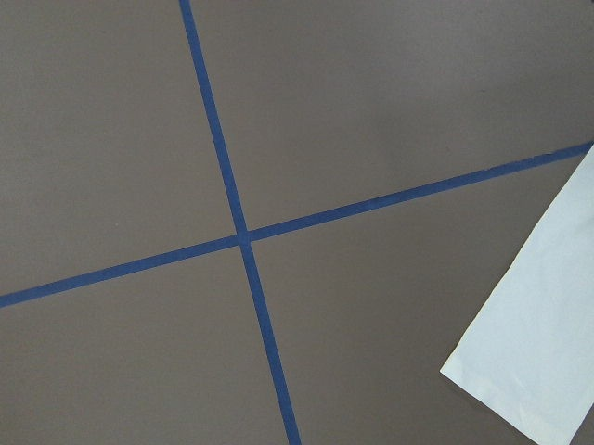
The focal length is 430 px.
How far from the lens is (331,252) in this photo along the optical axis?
0.389m

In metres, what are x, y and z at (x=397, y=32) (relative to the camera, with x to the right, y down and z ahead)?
(0.099, -0.190, 0.426)

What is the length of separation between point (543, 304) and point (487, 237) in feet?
0.247

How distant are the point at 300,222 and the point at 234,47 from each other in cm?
18.3

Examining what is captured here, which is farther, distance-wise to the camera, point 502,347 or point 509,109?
point 509,109

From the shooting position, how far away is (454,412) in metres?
0.369

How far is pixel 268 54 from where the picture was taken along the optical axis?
41.9 centimetres

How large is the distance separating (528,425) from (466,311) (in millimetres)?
107

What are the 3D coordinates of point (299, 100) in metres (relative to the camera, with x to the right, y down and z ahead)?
(0.002, -0.119, 0.412)

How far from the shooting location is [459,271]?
0.389 meters

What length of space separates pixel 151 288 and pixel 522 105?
38.7 centimetres

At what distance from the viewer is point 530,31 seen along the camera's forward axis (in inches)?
16.92

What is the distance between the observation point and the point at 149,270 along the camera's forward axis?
1.253 feet

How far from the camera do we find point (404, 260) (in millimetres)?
389

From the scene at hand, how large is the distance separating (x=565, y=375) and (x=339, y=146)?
0.933 feet

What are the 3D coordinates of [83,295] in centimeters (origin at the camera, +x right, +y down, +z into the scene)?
(-18.7, 6.1, 37.7)

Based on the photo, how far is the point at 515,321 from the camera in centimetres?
38.1

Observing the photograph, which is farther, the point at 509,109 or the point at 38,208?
the point at 509,109

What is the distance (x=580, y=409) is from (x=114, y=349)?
0.405m

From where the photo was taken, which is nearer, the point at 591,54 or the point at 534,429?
the point at 534,429

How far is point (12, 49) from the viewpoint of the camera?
1.354ft
